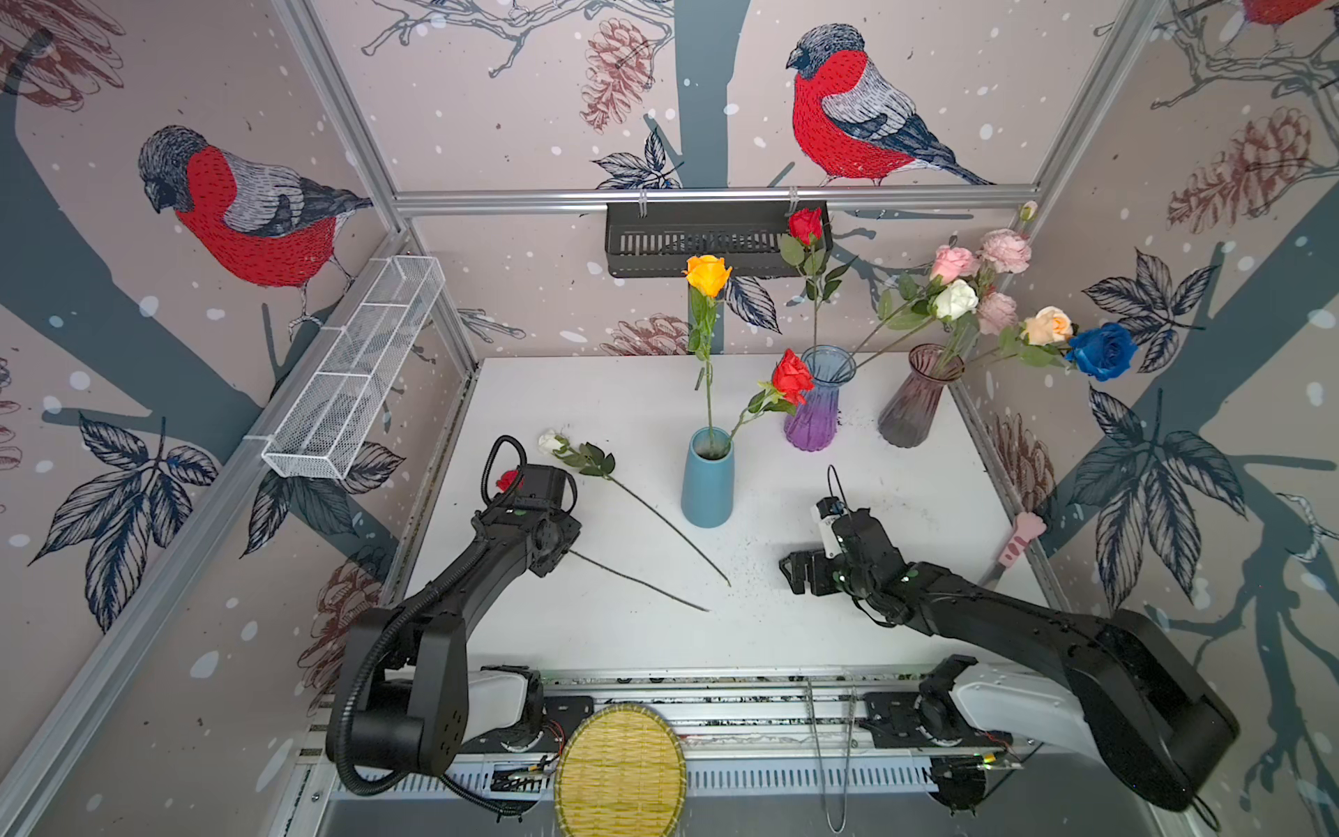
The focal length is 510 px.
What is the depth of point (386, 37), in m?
0.789
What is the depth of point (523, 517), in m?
0.645
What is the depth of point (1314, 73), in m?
0.535
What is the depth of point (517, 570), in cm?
60.4
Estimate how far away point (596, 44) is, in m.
0.809
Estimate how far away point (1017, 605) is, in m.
0.533
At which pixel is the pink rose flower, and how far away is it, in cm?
(950, 264), 77.5 cm
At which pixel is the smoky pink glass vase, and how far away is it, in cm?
(907, 414), 101.4 cm
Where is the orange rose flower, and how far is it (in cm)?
(705, 275), 73.3 cm
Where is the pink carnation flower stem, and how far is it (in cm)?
(996, 312), 86.3 cm
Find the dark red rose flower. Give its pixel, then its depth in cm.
(803, 246), 86.8 cm
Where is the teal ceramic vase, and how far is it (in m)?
(708, 484), 0.853 m
